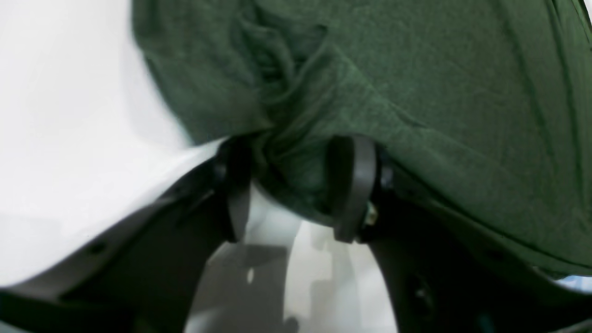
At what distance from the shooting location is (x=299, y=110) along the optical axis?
0.399ft

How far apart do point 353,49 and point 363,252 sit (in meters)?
0.12

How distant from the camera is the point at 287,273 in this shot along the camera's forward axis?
0.427ft

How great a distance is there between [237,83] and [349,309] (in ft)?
0.45

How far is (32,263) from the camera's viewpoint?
3.42 inches

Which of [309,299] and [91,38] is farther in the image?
[309,299]

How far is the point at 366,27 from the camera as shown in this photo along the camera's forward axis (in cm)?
14.9

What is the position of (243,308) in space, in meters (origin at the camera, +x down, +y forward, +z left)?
(0.067, 0.120, 0.028)

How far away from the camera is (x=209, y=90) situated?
105mm

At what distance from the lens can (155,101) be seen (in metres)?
0.10

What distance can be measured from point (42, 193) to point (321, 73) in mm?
124

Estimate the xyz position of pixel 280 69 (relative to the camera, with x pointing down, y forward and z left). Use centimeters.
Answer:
(-4.8, 12.0, 1.0)

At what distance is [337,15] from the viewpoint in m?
0.14

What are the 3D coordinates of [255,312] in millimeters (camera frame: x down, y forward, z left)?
(70, 123, 22)

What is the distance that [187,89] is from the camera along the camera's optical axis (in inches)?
3.99

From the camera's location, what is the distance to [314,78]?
0.13m

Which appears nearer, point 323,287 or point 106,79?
point 106,79

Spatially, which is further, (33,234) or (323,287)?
(323,287)

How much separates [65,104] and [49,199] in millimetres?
35

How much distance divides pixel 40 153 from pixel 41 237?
0.03 meters

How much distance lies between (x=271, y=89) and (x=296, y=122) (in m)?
0.02
